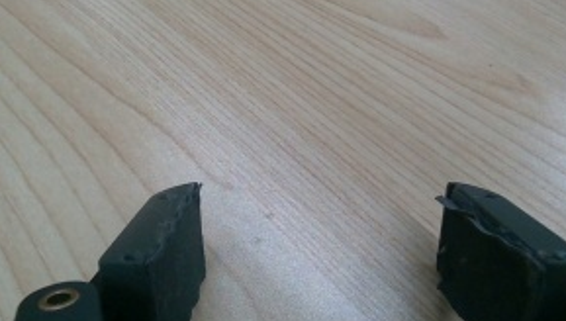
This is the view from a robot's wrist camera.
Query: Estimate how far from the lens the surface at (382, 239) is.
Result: 110 mm
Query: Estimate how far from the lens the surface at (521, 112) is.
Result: 134 mm
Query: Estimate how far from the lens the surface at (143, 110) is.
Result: 136 mm
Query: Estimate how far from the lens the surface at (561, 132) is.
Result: 129 mm
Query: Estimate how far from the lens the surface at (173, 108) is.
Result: 136 mm
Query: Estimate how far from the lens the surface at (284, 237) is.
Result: 111 mm
